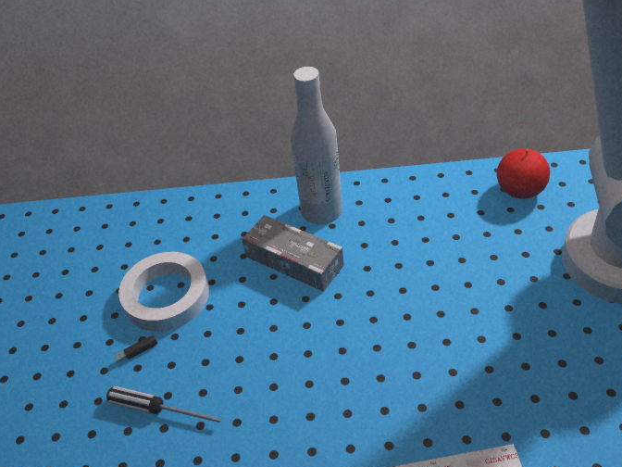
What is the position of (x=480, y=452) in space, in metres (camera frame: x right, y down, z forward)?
(0.171, 0.220, 0.706)

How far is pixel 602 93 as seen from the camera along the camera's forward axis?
687mm

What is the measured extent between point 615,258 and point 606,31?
0.312 m

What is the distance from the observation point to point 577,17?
4.045 ft

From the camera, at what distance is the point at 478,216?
38.05 inches

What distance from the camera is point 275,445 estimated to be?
30.03 inches

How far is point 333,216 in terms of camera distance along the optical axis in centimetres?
97.9

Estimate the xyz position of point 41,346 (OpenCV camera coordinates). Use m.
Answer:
(-0.341, 0.142, 0.883)

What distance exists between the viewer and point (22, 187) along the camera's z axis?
147.6 cm

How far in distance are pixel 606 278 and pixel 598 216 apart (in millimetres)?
74

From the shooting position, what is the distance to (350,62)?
1.283 metres

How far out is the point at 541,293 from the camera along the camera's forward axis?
2.848 feet

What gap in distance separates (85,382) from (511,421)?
1.623 ft

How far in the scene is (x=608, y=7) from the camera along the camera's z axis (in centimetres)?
60.7

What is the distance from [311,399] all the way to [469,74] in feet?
2.527

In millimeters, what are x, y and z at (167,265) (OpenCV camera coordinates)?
(-192, 43, 933)
